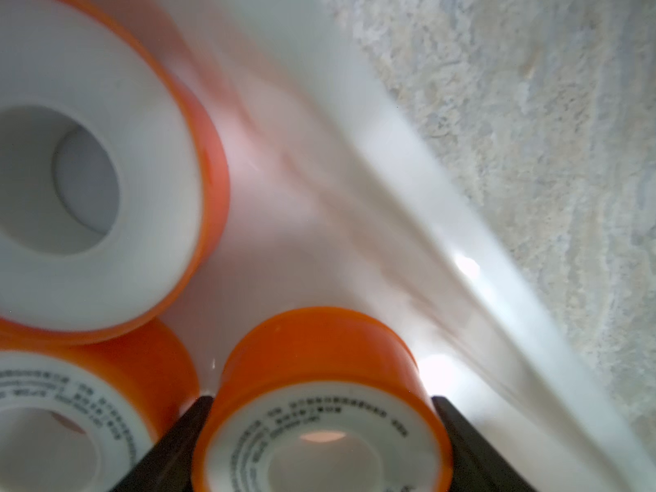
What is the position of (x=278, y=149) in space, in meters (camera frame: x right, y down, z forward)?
(-0.016, -0.029, 0.088)

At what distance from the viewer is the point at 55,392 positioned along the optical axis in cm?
7.2

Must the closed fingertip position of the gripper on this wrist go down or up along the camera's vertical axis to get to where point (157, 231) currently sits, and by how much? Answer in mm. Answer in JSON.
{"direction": "up", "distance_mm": 55}

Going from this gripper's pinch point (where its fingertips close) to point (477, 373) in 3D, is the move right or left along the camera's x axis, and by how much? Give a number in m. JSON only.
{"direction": "right", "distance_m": 0.065}

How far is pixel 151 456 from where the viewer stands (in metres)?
0.065

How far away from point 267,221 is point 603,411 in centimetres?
17.7

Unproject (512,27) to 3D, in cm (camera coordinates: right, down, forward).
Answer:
(6.0, -6.6, 9.1)

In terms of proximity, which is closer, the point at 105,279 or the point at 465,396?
the point at 105,279

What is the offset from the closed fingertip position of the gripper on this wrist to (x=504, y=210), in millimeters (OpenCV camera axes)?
(68, -64, 10)

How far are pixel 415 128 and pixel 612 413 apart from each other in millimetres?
160

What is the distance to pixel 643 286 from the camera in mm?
118

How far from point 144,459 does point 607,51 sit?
0.180m

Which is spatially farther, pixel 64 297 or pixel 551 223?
pixel 551 223

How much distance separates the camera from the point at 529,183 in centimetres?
10.3

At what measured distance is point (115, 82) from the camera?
60mm

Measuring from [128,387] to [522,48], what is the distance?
156 millimetres

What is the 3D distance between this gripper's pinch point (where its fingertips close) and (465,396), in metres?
0.065

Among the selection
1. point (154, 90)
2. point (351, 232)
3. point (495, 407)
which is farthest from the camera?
point (495, 407)

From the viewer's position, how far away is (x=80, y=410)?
73 mm

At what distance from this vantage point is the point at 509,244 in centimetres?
10.7

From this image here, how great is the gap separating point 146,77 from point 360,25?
0.210 feet

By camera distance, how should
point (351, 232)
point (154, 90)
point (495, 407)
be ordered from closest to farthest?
point (154, 90) < point (351, 232) < point (495, 407)

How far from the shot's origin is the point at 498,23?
0.298 ft

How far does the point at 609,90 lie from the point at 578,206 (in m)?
0.037

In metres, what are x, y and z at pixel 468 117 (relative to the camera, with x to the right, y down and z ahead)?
(0.048, -0.042, 0.096)

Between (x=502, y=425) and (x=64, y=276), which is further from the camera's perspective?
(x=502, y=425)

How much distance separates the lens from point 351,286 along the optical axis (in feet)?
0.335
